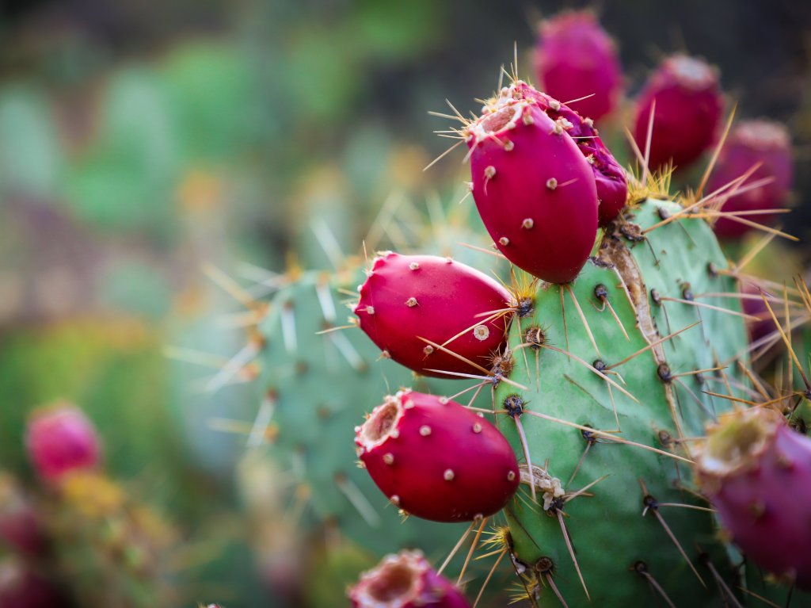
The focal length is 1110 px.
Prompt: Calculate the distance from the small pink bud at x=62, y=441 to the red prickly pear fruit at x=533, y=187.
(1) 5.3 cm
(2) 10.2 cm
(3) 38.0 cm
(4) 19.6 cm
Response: 3

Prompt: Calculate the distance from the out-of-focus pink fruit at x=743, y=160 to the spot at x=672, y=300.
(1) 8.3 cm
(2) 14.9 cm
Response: 2

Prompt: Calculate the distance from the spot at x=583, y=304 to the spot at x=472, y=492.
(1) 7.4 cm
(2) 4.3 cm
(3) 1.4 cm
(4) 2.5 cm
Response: 1

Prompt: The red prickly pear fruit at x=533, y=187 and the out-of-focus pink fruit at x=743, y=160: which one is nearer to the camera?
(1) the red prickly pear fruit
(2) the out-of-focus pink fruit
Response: 1

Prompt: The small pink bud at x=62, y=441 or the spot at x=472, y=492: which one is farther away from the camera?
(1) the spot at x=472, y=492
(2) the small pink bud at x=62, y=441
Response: 2

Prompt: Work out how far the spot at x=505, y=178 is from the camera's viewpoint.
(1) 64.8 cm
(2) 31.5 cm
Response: 2

